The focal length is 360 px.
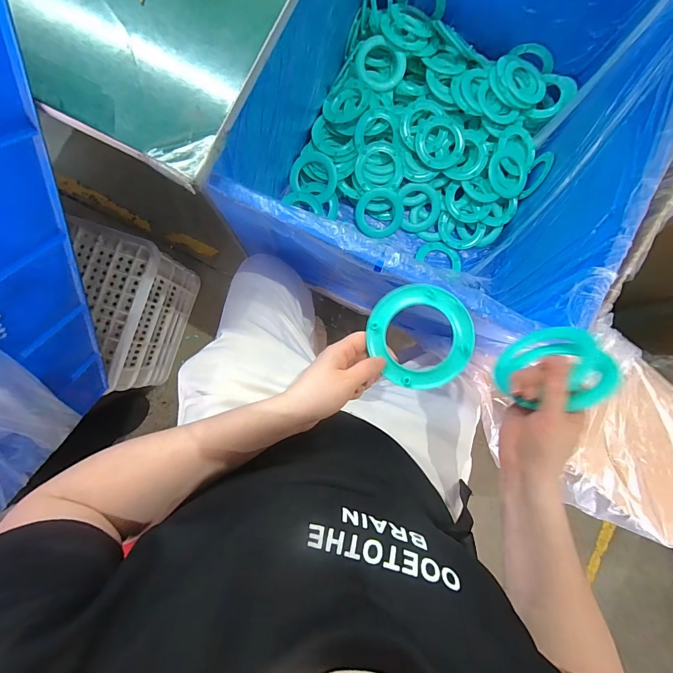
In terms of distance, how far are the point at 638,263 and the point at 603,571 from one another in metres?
1.164

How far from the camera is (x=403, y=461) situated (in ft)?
1.366

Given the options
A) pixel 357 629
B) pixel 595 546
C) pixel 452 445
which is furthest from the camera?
pixel 595 546

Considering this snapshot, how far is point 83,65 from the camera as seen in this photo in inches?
14.76

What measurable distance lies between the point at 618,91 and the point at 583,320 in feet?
1.607

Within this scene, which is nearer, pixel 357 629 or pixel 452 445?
pixel 357 629

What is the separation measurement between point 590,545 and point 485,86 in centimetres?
133.2

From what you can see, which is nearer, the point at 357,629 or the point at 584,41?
the point at 357,629

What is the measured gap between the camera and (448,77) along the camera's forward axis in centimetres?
80.0

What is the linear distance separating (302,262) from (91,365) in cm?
43.4

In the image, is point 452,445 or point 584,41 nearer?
point 452,445

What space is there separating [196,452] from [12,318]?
34.1 centimetres

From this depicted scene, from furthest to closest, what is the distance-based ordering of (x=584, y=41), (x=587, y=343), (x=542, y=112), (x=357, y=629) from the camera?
(x=542, y=112), (x=584, y=41), (x=587, y=343), (x=357, y=629)

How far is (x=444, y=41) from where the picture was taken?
2.590 ft

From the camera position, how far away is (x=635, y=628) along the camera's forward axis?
1.161 m

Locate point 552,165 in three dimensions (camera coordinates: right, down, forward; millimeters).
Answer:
(451, -356, 756)

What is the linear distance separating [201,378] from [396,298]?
0.952ft

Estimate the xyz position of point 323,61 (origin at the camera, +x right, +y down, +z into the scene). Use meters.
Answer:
(-0.025, -0.521, 0.686)

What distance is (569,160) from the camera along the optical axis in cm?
69.7

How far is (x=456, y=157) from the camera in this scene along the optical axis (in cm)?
79.9

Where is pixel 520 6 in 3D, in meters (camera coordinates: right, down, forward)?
(0.369, -0.660, 0.725)

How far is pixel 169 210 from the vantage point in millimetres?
1084

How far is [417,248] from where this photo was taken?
0.833 m
